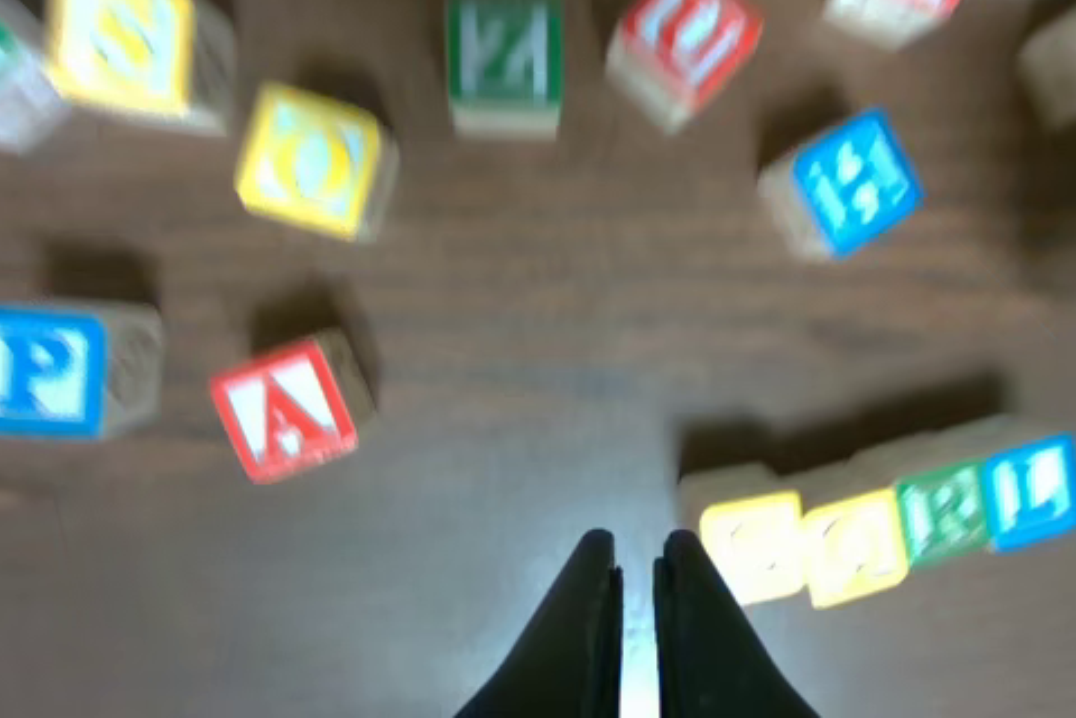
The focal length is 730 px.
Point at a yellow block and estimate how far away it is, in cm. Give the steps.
Location: (314, 158)
Edges: (299, 228), (337, 99)
Size in pixels = √((337 − 299)² + (228 − 99)²) = 134 px
Real size ≈ 3.4 cm
Depth = focal length × real size / size in pixels = 730 × 3.4 / 134 = 18.5 cm
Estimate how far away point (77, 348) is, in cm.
17.8
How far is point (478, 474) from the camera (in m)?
0.226
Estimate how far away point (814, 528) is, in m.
0.213
